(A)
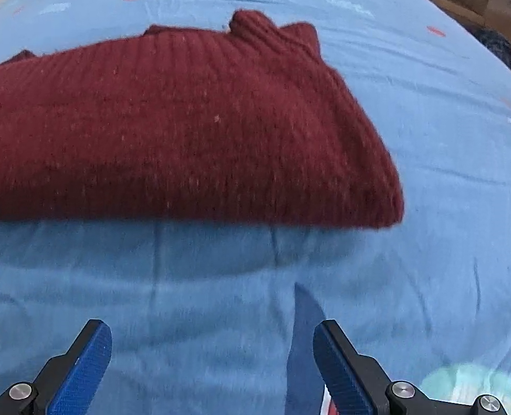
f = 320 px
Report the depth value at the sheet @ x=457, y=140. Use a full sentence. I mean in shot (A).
In camera coordinates, the sheet @ x=457, y=140 has a depth of 259 mm.
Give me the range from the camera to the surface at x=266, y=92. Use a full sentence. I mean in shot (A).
The surface at x=266, y=92 lies at roughly 194 mm from the camera.
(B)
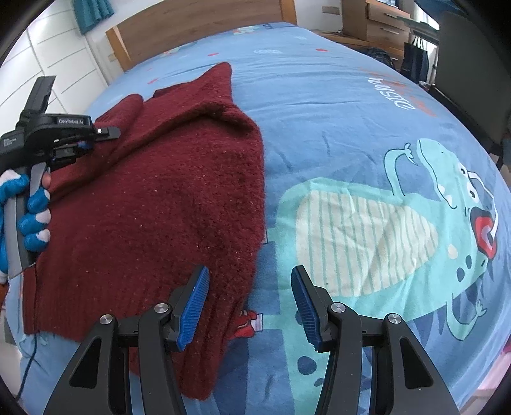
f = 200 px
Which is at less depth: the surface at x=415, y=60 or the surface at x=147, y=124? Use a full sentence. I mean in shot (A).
Looking at the surface at x=415, y=60 and the surface at x=147, y=124, the camera sits closer to the surface at x=147, y=124.
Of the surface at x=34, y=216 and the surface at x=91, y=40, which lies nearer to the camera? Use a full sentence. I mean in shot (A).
Out of the surface at x=34, y=216 and the surface at x=91, y=40, closest to the camera is the surface at x=34, y=216.
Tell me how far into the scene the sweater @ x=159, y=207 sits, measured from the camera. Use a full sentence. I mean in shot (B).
The z-distance from the camera to the sweater @ x=159, y=207 is 161 mm.
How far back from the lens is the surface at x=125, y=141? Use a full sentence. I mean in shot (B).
From the lens, the surface at x=125, y=141 is about 229 mm away.
